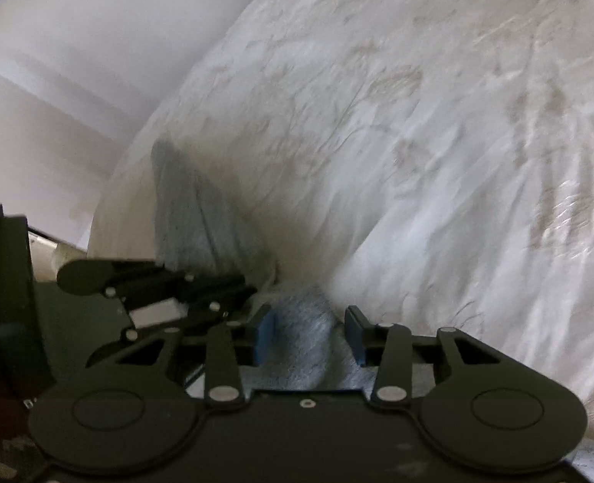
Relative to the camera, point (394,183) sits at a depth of 19.7 cm.
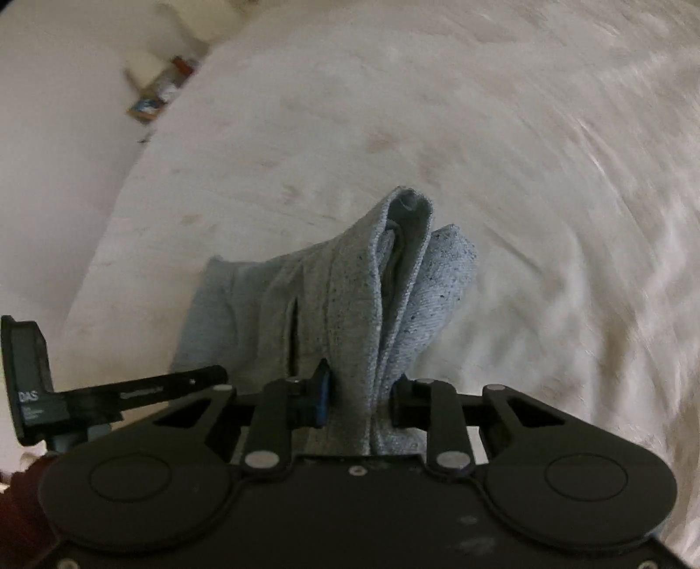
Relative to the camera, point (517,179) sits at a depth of 22.3 cm.
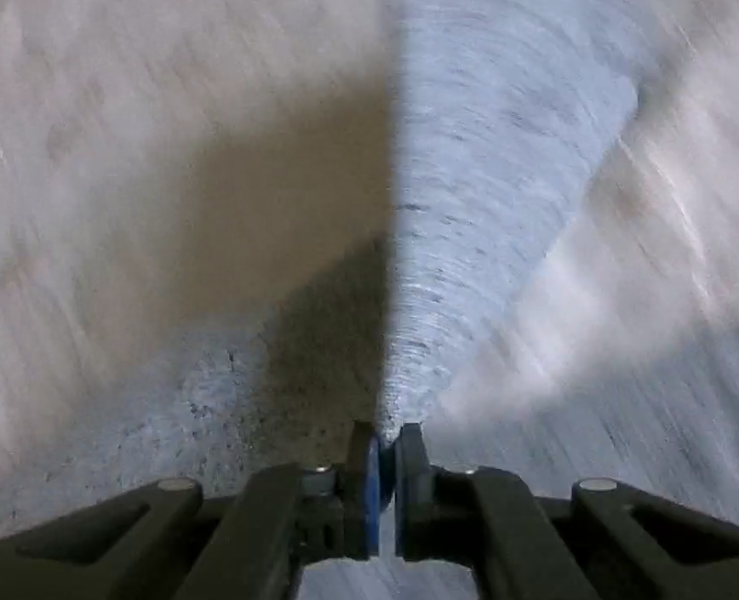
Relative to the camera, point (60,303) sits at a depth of 31.1 cm.
